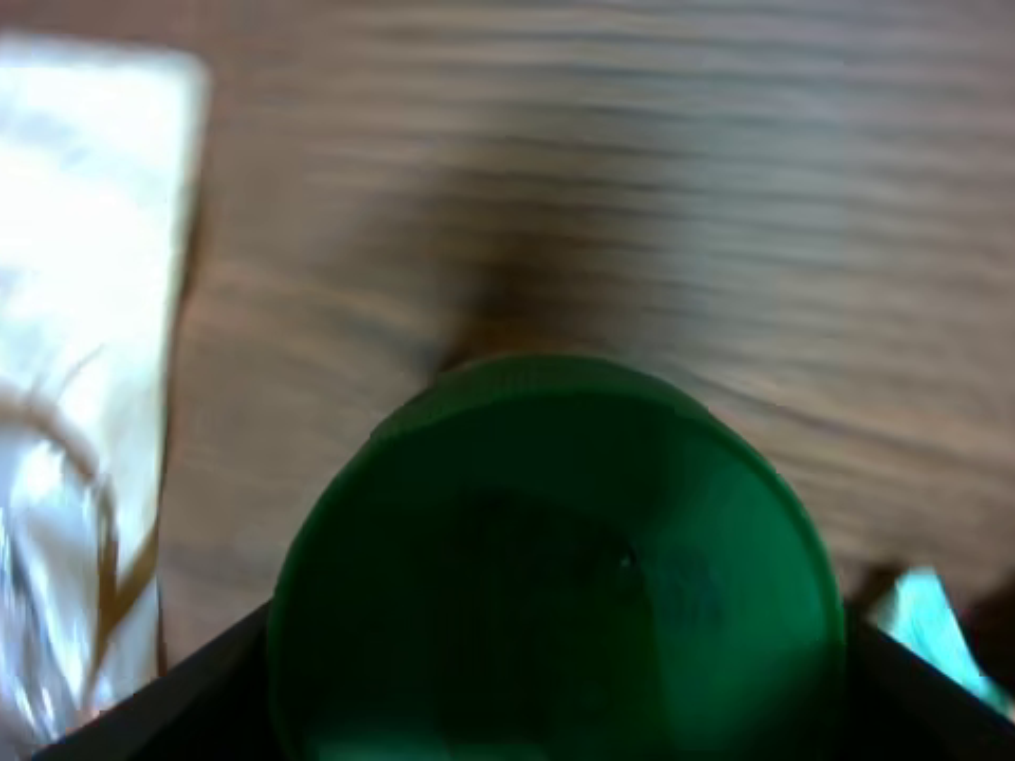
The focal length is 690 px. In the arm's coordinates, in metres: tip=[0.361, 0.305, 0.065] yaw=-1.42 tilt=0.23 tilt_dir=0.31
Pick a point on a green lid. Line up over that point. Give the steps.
Green lid: at (557, 599)
Going straight down, the gripper lands at: (565, 629)
Gap right in the picture: about 0.000 m
Gap up in the picture: about 0.017 m
Picture right, in the arm's axes = (cos(yaw), sin(yaw)) = (cos(-1.42), sin(-1.42)) = (0.150, -0.989)
Picture up, in the arm's axes = (-sin(yaw), cos(yaw)) = (0.989, 0.150)
Move = gap right * picture right + gap up * picture up = 0.000 * (0.150, -0.989) + 0.017 * (0.989, 0.150) = (0.017, 0.003) m
Goal = tip + move = (0.361, 0.305) + (0.017, 0.003) = (0.378, 0.308) m
Length of the move = sqrt(0.017^2 + 0.003^2) = 0.017 m
Lined up before moving (within 0.02 m)? 0.017 < 0.02, so yes
